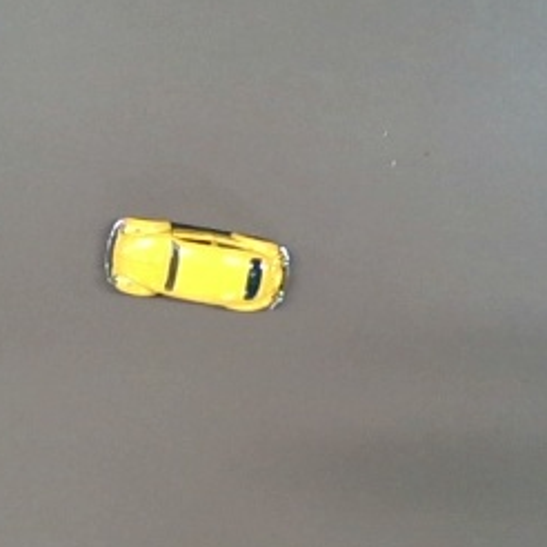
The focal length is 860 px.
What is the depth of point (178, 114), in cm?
53.1
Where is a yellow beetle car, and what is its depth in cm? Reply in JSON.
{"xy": [154, 256], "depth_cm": 52.0}
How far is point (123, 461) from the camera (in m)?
0.578
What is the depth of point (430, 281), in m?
0.555
